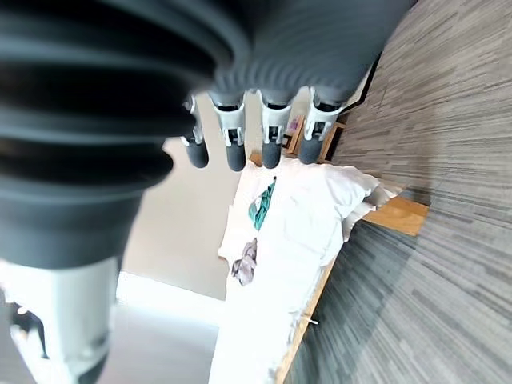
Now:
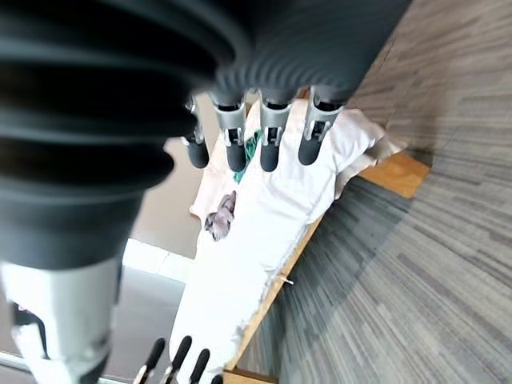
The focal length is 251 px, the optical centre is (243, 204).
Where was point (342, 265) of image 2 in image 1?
[364, 302]
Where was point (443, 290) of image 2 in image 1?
[454, 323]
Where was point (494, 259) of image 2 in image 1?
[492, 292]
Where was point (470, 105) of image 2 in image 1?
[456, 148]
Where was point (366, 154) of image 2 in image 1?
[364, 201]
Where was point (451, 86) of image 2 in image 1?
[438, 131]
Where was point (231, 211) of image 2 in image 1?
[253, 258]
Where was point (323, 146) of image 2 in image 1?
[325, 200]
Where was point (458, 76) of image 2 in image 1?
[443, 122]
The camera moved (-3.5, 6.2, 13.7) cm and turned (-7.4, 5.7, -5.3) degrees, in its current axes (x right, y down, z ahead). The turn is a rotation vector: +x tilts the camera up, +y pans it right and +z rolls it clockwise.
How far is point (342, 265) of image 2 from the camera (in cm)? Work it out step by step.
Same point in image 1: (364, 302)
Lens distortion: small
Corrected for the turn = (364, 302) rotated by (7.4, -5.7, 5.3) degrees = (323, 272)
Shift in x = 323 - 342 = -19 px
Pixels from centre = 323 - 243 = 80 px
Depth = (focal length * move right - pixels from centre * move ahead) / shift = (251 * (-3.5) - 80 * 13.7) / (-19) = (-878.5 - 1096) / (-19) = -1974.5 / (-19) = 103.9 cm
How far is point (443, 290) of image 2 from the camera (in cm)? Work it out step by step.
Same point in image 1: (454, 323)
Lens distortion: small
Corrected for the turn = (454, 323) rotated by (7.4, -5.7, 5.3) degrees = (397, 294)
Shift in x = 397 - 443 = -46 px
Pixels from centre = 397 - 243 = 154 px
Depth = (focal length * move right - pixels from centre * move ahead) / shift = (251 * (-3.5) - 154 * 13.7) / (-46) = (-878.5 - 2109.8) / (-46) = -2988.3 / (-46) = 65.0 cm
